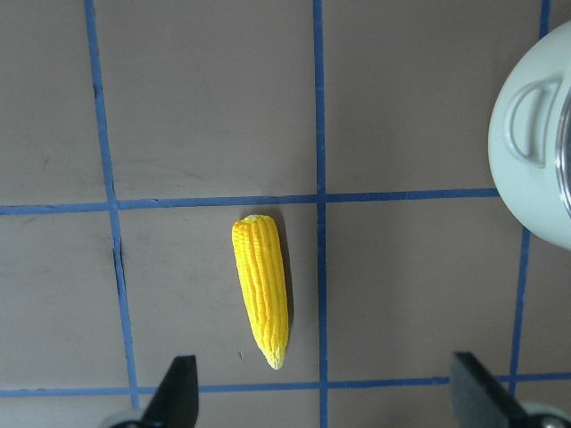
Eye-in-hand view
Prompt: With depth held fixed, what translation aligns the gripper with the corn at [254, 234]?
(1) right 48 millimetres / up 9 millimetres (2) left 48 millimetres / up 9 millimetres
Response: (2) left 48 millimetres / up 9 millimetres

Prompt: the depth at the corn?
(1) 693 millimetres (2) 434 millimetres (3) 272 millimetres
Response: (2) 434 millimetres

